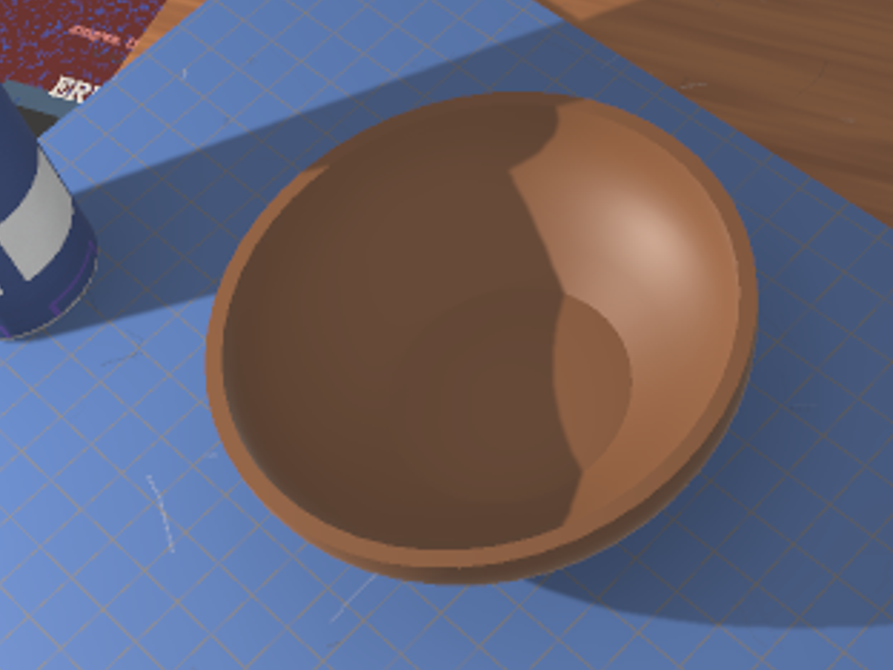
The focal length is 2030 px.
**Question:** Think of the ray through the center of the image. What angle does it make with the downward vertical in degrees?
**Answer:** 35 deg

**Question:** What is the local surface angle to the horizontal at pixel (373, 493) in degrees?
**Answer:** 32 deg

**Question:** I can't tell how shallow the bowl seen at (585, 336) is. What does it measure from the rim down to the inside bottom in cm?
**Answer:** 4.4 cm

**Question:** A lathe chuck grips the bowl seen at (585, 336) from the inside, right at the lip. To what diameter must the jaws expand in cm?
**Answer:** 14.5 cm

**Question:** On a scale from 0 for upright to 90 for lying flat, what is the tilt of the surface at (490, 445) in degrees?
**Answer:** 90 deg

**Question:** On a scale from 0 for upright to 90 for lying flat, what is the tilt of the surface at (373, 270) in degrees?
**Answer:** 53 deg

